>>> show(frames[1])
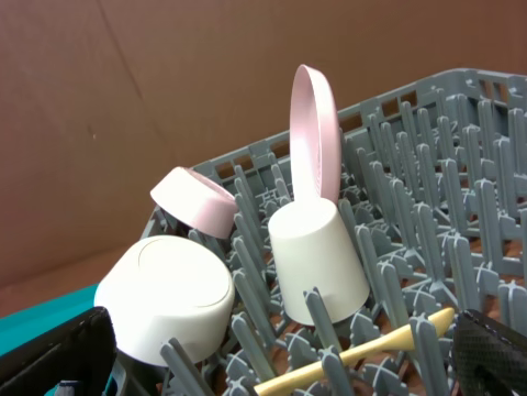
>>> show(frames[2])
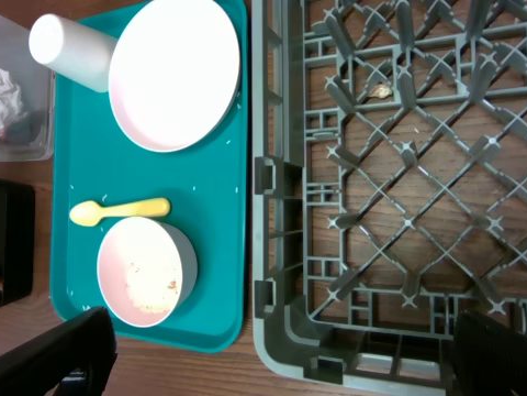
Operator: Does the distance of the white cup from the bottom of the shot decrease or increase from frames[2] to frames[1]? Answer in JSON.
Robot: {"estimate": "decrease"}
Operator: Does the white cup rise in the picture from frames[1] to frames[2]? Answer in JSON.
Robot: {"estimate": "yes"}
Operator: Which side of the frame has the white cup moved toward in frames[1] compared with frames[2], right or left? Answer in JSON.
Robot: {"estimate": "right"}
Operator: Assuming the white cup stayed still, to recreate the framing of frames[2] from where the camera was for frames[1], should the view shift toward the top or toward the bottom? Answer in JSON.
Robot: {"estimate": "toward the bottom"}
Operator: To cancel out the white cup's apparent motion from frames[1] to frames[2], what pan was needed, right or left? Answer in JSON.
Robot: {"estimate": "left"}
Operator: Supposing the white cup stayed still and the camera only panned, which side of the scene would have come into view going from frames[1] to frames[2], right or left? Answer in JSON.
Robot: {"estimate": "right"}
